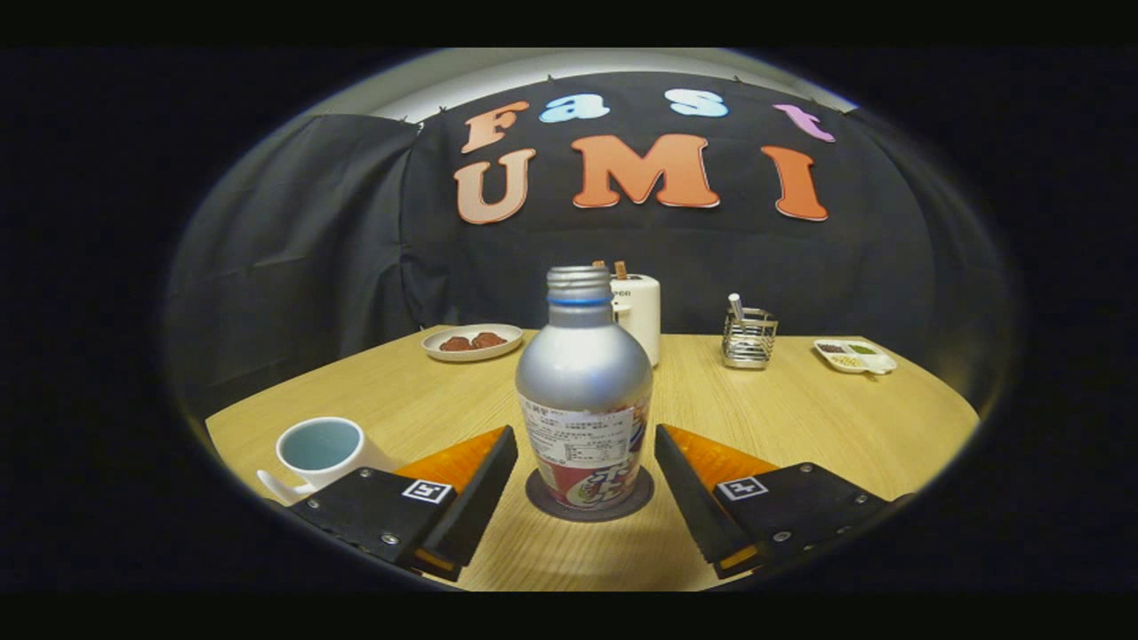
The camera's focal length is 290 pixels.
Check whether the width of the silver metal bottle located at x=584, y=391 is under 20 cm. yes
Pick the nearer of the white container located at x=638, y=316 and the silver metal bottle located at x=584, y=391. the silver metal bottle
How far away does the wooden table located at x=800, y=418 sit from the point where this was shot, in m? 0.247 m
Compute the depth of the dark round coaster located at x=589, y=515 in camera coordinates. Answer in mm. 161 mm
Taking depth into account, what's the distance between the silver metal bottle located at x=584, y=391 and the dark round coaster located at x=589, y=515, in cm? 11.8 cm
